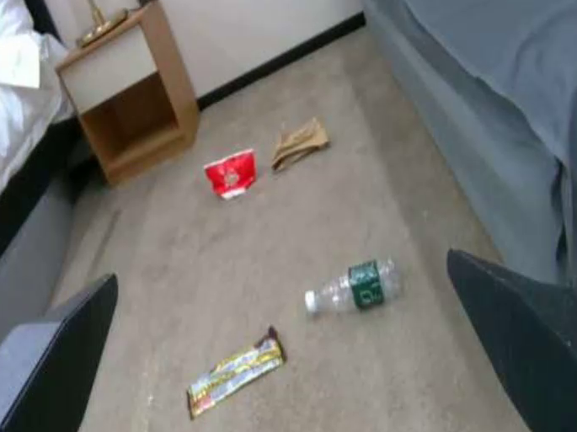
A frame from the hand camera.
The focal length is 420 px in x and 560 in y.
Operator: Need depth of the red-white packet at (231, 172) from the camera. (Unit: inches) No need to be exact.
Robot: Its depth is about 51 in.
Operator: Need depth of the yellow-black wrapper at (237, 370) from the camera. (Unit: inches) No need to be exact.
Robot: Its depth is about 32 in.
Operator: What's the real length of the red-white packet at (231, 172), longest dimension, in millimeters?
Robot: Estimated 152 mm.
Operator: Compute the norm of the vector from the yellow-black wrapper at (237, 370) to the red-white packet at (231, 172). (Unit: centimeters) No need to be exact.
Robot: Best guess: 59 cm.
